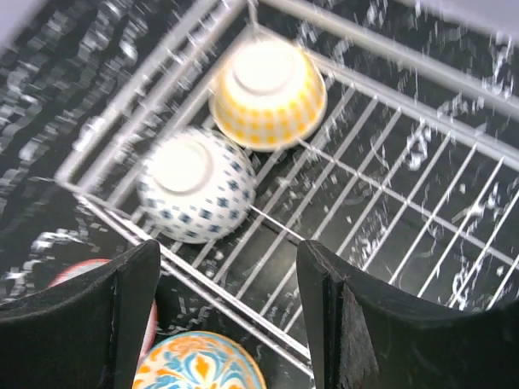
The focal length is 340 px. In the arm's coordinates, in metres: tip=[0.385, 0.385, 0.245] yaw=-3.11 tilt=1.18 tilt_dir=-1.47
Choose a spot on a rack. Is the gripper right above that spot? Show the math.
Rack: pixel (208, 17)
Spot straight below the gripper: (265, 283)
Error right in the picture: about -0.068 m
Error up in the picture: about 0.350 m
Picture right, in the arm's axes = (cos(yaw), sin(yaw)) = (cos(-3.11), sin(-3.11)) = (-1.000, -0.032)
Picture up, in the arm's axes = (-sin(yaw), cos(yaw)) = (0.032, -1.000)
Move = error right * picture right + error up * picture up = -0.068 * (-1.000, -0.032) + 0.350 * (0.032, -1.000) = (0.079, -0.348) m
Target = tip + move = (0.385, 0.385) + (0.079, -0.348) = (0.464, 0.037) m
Distance to move = sqrt(0.079^2 + (-0.348)^2) = 0.357 m
Lined up (within 0.02 m)? 0.357 >= 0.02, so no
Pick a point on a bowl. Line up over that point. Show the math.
Bowl: pixel (197, 177)
Spot straight below the gripper: (265, 283)
Error right in the picture: about -0.048 m
Error up in the picture: about 0.083 m
Picture right, in the arm's axes = (cos(yaw), sin(yaw)) = (cos(-3.11), sin(-3.11)) = (-1.000, -0.032)
Picture up, in the arm's axes = (-sin(yaw), cos(yaw)) = (0.032, -1.000)
Move = error right * picture right + error up * picture up = -0.048 * (-1.000, -0.032) + 0.083 * (0.032, -1.000) = (0.051, -0.081) m
Target = tip + move = (0.385, 0.385) + (0.051, -0.081) = (0.436, 0.304) m
Distance to move = sqrt(0.051^2 + (-0.081)^2) = 0.096 m
Lined up before the move (within 0.02 m)? 0.096 >= 0.02, so no
